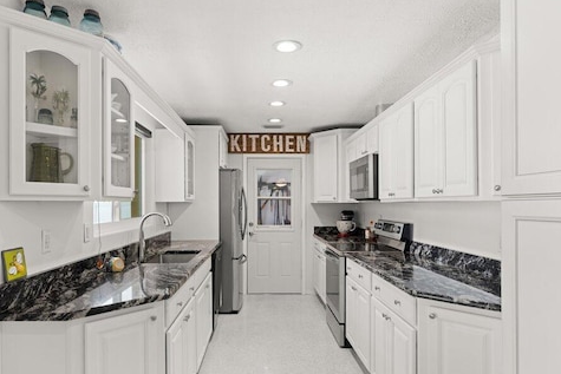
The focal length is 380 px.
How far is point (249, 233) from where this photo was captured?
557 centimetres

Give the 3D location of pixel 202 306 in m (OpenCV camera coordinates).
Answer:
(-0.62, 0.95, 2.96)

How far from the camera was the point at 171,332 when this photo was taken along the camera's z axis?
193 cm

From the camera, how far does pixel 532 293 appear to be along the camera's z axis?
42.5 inches

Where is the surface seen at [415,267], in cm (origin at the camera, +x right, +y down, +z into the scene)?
(97, 58, 278)

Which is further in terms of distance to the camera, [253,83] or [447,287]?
[253,83]

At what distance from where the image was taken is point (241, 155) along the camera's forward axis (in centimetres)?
555

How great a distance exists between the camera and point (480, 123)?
81.2 inches

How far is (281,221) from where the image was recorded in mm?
5636

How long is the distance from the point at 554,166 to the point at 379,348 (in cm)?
186

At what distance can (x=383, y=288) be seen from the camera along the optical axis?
97.4 inches

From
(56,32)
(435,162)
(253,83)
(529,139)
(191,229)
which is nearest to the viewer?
(529,139)

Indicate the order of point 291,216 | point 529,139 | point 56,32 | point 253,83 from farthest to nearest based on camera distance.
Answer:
point 291,216 > point 253,83 > point 56,32 > point 529,139

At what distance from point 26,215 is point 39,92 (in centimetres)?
56

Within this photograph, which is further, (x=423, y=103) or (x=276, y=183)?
(x=276, y=183)

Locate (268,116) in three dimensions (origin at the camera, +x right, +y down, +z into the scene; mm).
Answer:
(-144, -811, 4415)

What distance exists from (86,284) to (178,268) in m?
0.61

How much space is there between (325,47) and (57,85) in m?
1.57

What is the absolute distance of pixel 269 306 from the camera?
4.88 meters

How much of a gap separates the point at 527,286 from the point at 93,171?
1.72 meters

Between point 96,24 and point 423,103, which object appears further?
point 423,103

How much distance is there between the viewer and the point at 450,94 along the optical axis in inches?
91.2

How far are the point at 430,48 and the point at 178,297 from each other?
7.27 feet
